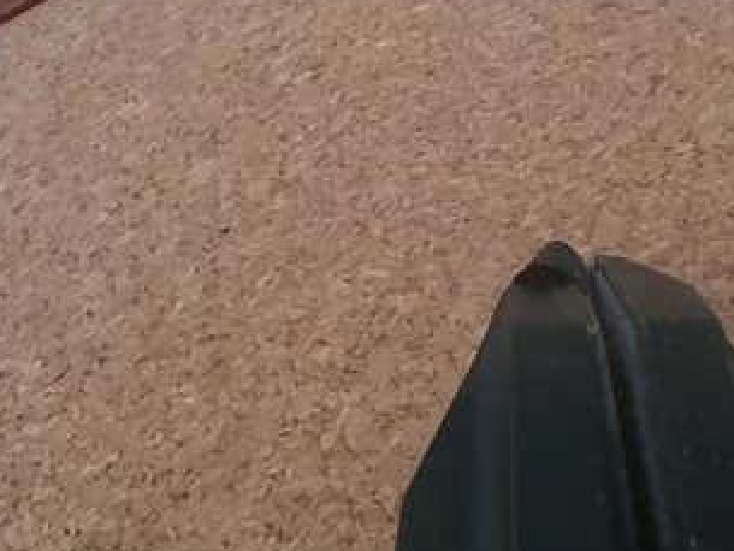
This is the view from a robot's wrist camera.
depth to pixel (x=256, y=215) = 0.14 metres
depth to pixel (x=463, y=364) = 0.11 metres
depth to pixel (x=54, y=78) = 0.19 metres
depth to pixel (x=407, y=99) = 0.15 metres
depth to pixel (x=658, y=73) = 0.13 metres
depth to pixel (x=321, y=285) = 0.13 metres
